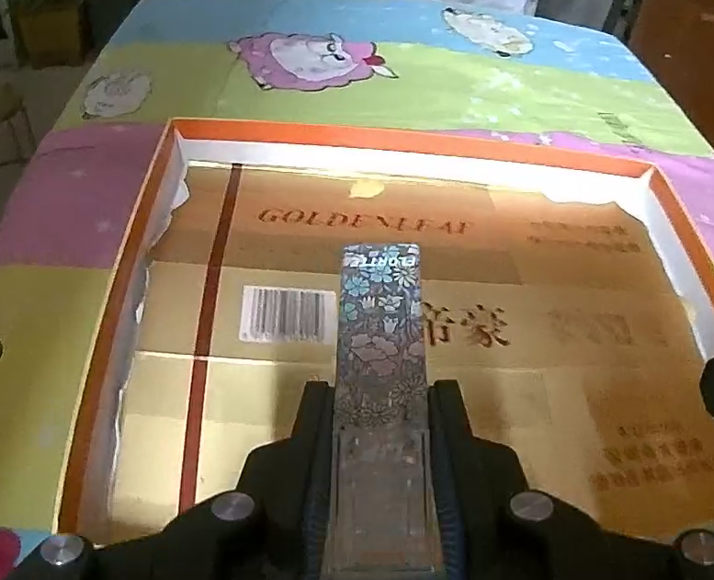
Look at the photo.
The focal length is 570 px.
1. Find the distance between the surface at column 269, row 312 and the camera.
Depth: 25.0 centimetres.
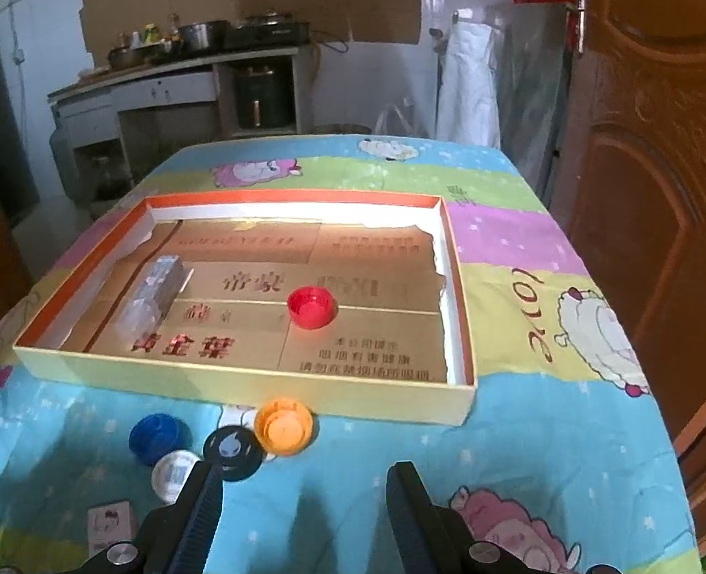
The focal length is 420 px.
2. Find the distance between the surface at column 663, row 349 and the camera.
Depth: 53.5 centimetres.
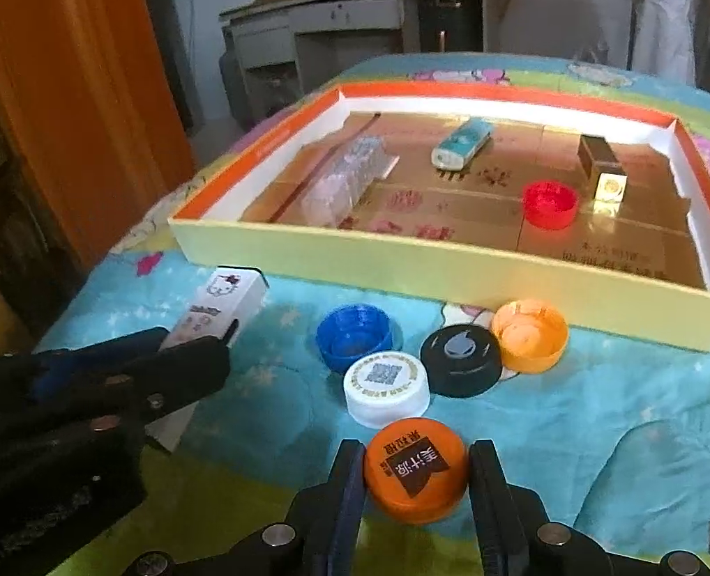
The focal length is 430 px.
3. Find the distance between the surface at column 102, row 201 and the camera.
Depth: 28.9 centimetres.
